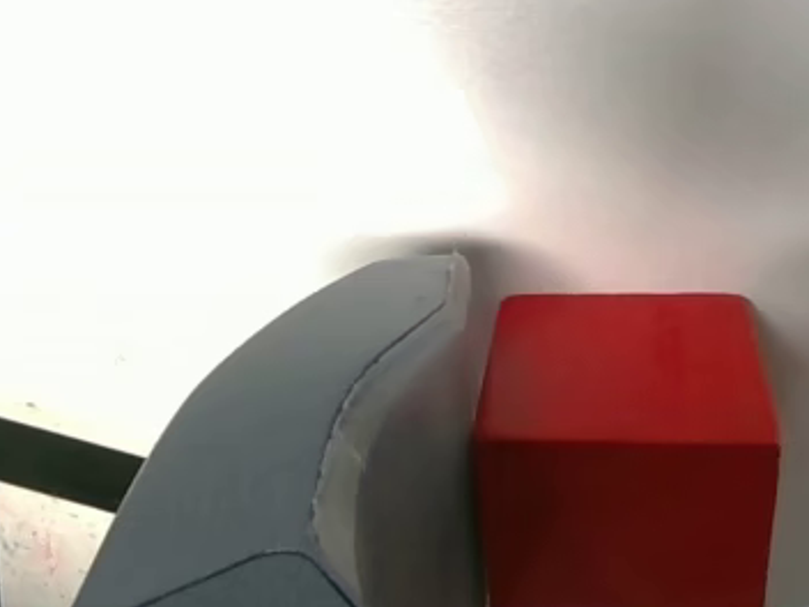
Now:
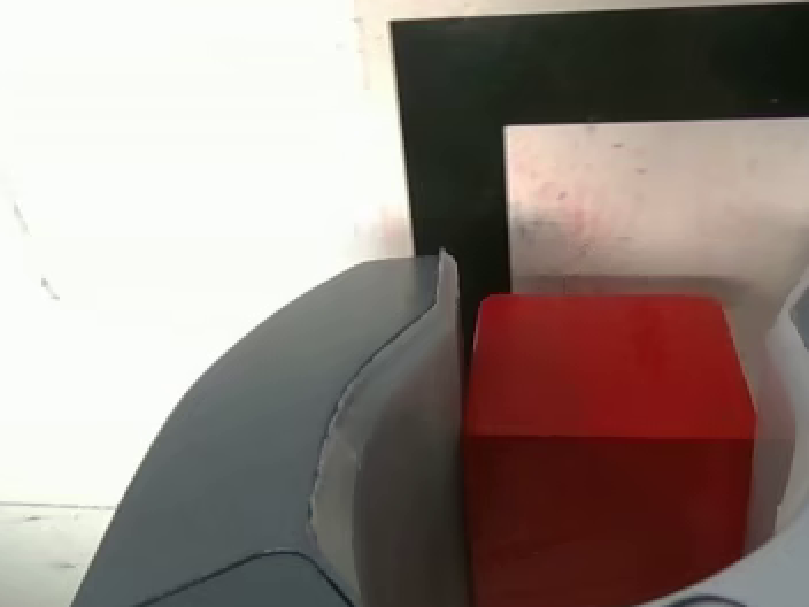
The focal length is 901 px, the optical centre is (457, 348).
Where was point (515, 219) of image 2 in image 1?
[0, 536]
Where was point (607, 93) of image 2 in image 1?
[66, 482]
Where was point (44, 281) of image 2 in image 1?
out of view
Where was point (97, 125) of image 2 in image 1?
out of view
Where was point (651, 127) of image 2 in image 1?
[99, 511]
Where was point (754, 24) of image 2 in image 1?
hidden
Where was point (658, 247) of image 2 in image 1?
hidden
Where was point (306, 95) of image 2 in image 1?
out of view
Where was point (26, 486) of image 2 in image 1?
out of view
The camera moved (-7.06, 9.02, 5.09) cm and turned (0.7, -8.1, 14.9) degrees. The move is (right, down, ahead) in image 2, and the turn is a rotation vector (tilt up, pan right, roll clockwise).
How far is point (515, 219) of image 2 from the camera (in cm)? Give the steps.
Match in image 1: (0, 536)
Lens distortion: small
With the camera's turn undone = (0, 536) rotated by (-0.7, 8.1, -14.9) degrees = (208, 627)
Shift in y = 627 - 219 = 408 px
Pixels from centre = 627 - 348 = 279 px
Depth = (focal length * move down - pixels from centre * move ahead) / shift = (901 * 9.02 - 279 * 5.09) / 408 = (8127.02 - 1420.11) / 408 = 6706.91 / 408 = 16.4 cm
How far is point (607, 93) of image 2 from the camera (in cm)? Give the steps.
Match in image 1: (66, 482)
Lens distortion: small
With the camera's turn undone = (66, 482) rotated by (-0.7, 8.1, -14.9) degrees = (253, 563)
Shift in y = 563 - 93 = 470 px
Pixels from centre = 563 - 348 = 215 px
Depth = (focal length * move down - pixels from centre * move ahead) / shift = (901 * 9.02 - 215 * 5.09) / 470 = (8127.02 - 1094.35) / 470 = 7032.67 / 470 = 15.0 cm
